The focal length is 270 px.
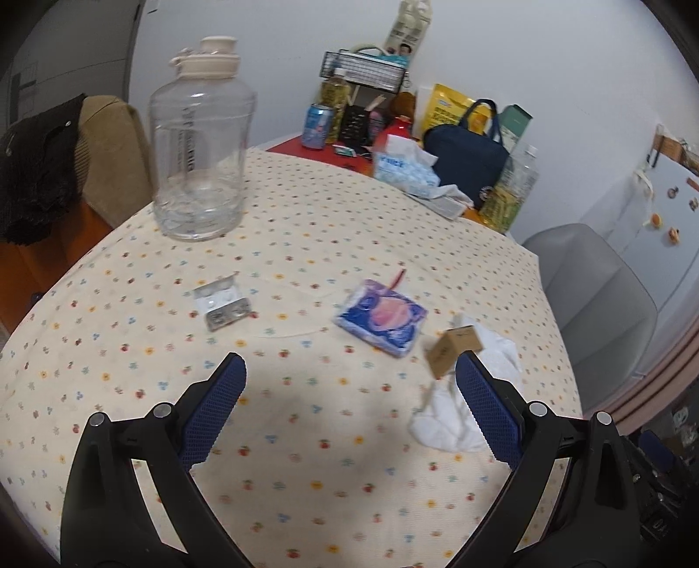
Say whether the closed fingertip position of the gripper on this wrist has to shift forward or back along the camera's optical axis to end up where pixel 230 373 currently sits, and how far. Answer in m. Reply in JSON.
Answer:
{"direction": "back", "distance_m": 0.037}

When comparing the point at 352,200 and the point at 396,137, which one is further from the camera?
the point at 396,137

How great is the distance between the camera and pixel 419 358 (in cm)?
24.2

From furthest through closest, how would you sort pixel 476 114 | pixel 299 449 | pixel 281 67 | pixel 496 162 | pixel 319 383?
pixel 281 67 > pixel 476 114 > pixel 496 162 > pixel 319 383 > pixel 299 449

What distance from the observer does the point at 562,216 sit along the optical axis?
0.867m

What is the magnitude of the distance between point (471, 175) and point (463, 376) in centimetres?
62.2

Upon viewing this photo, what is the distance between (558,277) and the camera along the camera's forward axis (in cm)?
56.3

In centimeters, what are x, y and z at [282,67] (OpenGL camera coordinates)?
(-24.7, 78.3, -74.4)

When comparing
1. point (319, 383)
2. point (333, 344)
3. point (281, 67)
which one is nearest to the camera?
point (319, 383)

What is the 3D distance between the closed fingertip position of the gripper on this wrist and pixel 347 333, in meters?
0.112

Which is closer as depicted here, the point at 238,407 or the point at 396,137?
the point at 238,407

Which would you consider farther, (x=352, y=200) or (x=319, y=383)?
(x=352, y=200)

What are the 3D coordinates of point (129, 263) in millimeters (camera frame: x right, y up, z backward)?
(-236, 17, -217)

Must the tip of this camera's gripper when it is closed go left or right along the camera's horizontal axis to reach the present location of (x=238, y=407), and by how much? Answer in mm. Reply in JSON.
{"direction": "left", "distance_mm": 78}

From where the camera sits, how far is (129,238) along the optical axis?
0.239 meters

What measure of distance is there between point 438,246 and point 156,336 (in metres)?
0.397

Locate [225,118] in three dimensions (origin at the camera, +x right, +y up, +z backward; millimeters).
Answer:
(-118, 154, -203)

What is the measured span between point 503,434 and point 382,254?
0.969 feet

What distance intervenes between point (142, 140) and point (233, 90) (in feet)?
1.069

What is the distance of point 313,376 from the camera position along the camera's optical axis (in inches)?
7.90

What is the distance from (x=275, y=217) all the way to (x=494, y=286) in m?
0.342

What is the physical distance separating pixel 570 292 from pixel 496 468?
599mm

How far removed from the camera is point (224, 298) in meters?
0.221

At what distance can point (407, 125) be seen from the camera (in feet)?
1.874

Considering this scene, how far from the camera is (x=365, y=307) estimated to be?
241 millimetres

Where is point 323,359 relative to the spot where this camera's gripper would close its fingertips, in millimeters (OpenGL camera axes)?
(-21, -31, -84)

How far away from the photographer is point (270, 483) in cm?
13.1
